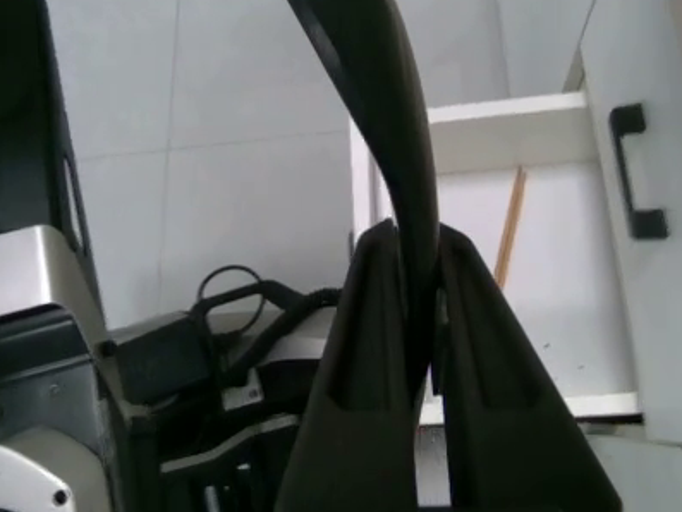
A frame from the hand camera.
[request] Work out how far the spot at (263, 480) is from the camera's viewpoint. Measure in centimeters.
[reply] It's roughly 81.6 centimeters from the lens.
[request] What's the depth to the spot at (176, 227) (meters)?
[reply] Roughly 1.210 meters.
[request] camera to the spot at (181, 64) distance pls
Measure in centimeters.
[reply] 132.2 centimeters from the camera.
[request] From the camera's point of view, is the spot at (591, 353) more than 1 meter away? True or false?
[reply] False.
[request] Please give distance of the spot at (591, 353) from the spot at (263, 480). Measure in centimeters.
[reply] Best guess: 49.3 centimeters.
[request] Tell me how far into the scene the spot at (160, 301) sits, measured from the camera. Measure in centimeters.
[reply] About 117.3 centimeters.
